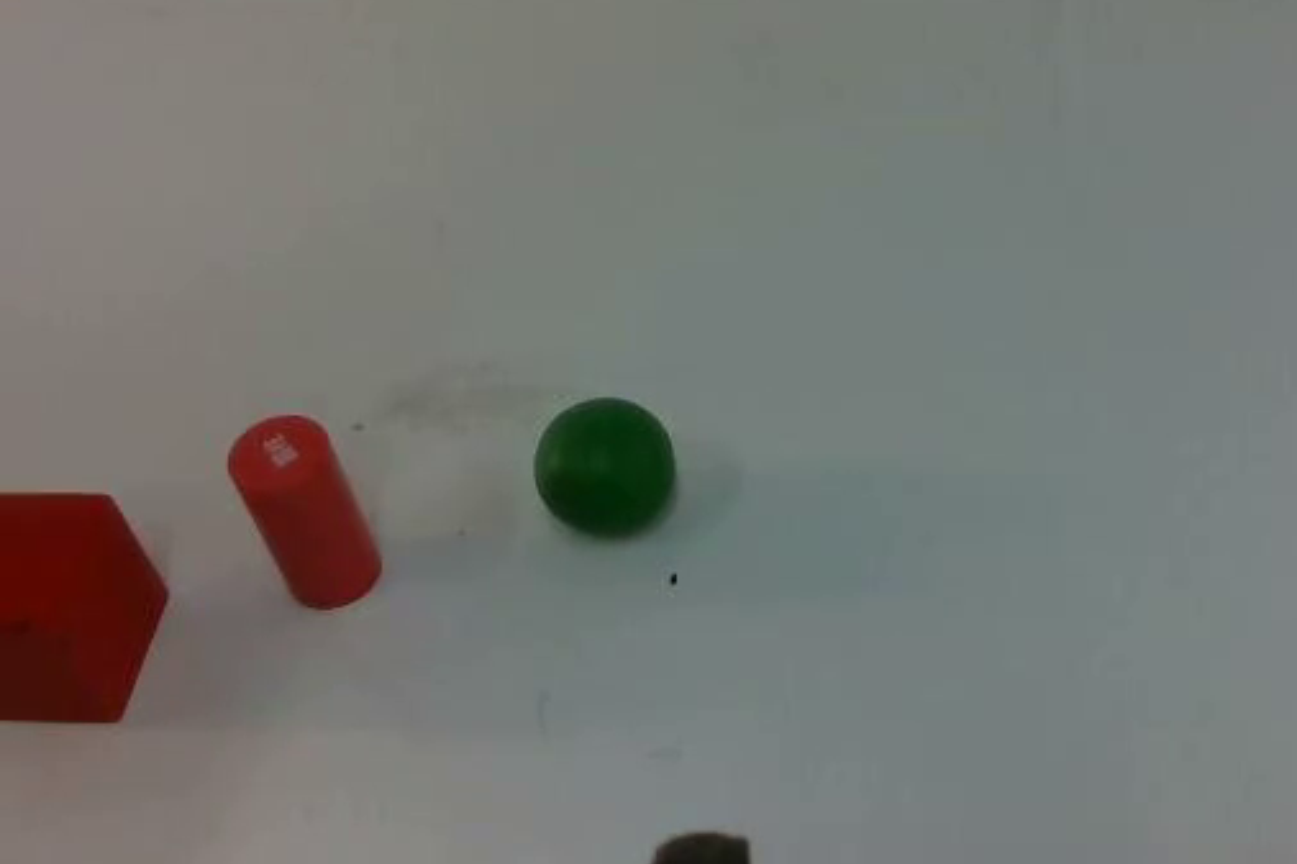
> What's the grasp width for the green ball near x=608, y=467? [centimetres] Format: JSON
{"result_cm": 4.3}
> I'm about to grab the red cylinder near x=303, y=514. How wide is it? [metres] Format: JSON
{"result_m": 0.028}
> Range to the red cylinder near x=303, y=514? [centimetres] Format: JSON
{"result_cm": 44.9}
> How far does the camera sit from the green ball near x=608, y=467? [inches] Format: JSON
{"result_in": 18.7}
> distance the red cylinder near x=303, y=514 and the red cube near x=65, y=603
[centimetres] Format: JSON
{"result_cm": 6.6}
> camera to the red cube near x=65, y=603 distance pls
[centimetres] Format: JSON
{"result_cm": 42.8}
